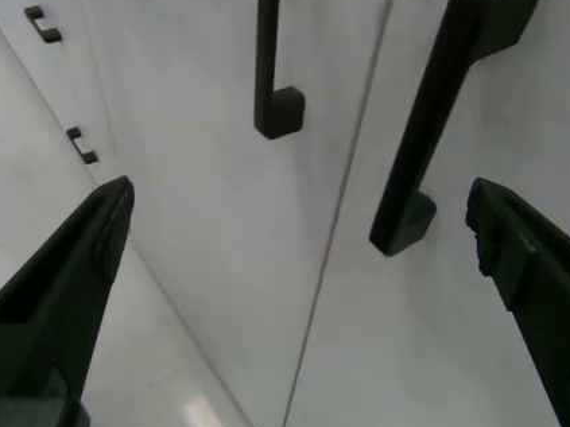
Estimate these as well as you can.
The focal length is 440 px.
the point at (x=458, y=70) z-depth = 10 cm.
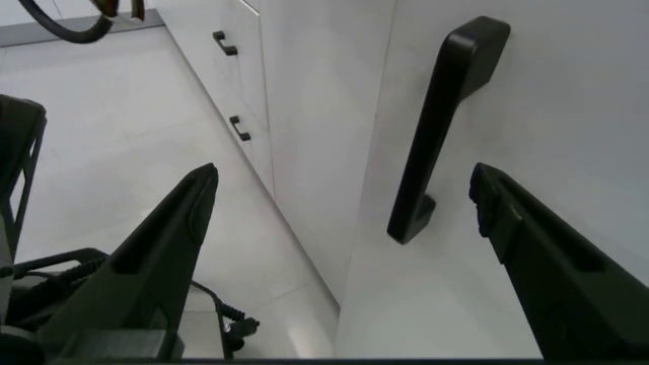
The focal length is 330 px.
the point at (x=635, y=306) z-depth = 7 cm.
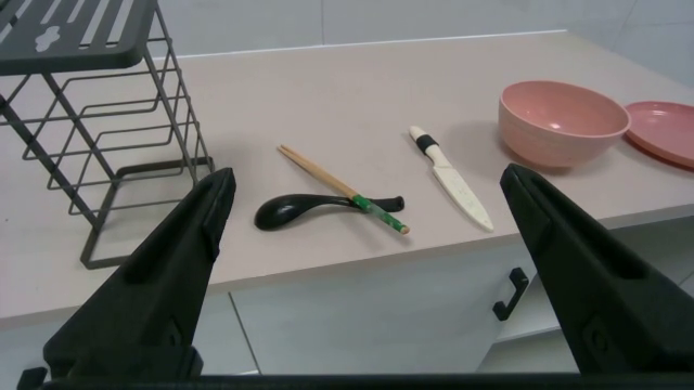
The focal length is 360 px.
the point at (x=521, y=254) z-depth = 43 cm.
